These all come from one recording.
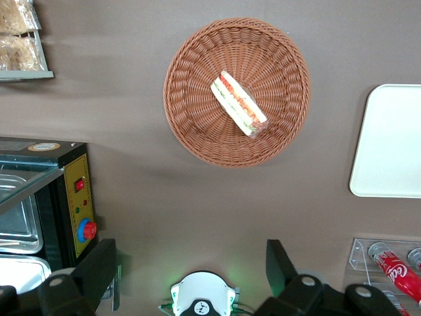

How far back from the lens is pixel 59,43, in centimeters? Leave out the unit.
53.7
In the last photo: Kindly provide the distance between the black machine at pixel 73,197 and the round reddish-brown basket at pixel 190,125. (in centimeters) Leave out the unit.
30.1
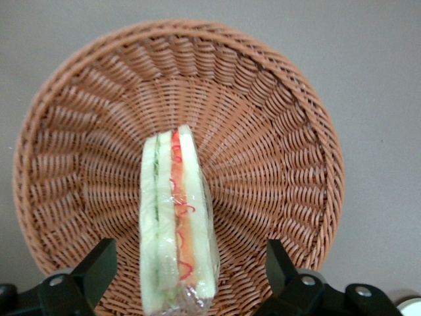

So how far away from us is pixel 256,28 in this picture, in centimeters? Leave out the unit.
26.4
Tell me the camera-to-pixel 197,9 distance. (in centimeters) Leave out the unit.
26.0
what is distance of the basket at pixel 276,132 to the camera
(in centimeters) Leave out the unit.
26.5
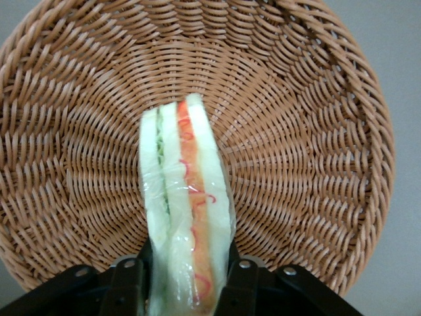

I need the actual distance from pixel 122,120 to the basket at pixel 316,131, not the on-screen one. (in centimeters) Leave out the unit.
16.2
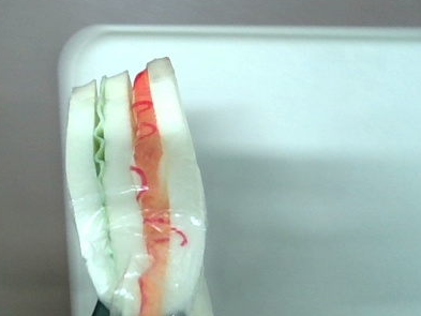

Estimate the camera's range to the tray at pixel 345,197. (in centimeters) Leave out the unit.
34.0
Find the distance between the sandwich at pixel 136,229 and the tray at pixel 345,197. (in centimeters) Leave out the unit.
24.5
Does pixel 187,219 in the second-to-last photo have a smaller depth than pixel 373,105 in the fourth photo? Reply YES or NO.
YES
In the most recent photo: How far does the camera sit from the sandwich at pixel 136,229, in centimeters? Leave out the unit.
13.3
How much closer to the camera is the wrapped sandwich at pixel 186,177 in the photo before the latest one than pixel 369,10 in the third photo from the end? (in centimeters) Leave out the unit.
11.7
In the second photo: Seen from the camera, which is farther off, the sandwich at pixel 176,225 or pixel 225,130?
pixel 225,130
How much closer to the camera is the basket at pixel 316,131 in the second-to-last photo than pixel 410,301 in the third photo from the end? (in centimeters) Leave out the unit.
8.9
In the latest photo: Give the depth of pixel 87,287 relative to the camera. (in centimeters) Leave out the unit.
34.4
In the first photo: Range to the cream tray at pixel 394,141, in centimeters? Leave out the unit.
58.5
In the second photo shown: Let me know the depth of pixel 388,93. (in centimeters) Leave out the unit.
27.4
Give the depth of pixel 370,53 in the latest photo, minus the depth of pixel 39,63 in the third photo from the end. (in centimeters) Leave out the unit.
5.7
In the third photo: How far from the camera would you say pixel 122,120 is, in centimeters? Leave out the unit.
21.4
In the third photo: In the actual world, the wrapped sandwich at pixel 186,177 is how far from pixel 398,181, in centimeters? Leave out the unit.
20.5
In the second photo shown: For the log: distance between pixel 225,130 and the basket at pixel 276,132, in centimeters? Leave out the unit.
5.4
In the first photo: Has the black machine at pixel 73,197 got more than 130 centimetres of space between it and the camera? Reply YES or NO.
NO
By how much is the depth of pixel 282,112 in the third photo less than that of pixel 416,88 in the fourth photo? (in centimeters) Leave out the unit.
11.6
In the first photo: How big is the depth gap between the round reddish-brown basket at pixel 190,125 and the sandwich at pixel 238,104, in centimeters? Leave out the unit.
9.2
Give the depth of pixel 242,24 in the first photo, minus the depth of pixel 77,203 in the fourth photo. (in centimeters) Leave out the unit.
32.4
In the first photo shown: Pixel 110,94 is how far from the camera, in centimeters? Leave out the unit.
57.0
